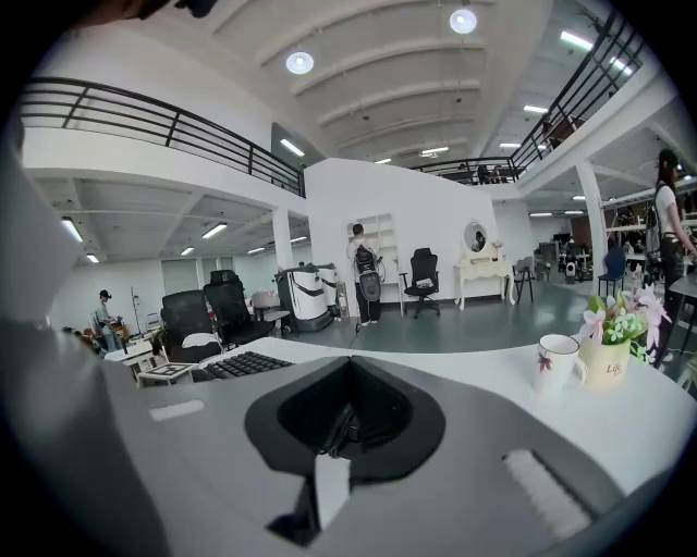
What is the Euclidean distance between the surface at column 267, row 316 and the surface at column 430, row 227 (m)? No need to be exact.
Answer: About 3.1 metres
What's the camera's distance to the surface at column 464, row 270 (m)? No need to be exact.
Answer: About 2.4 metres
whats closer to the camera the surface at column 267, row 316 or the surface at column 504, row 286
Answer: The surface at column 267, row 316
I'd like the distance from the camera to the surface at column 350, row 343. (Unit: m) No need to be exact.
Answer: About 2.0 metres
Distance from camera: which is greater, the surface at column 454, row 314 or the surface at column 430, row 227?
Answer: The surface at column 430, row 227
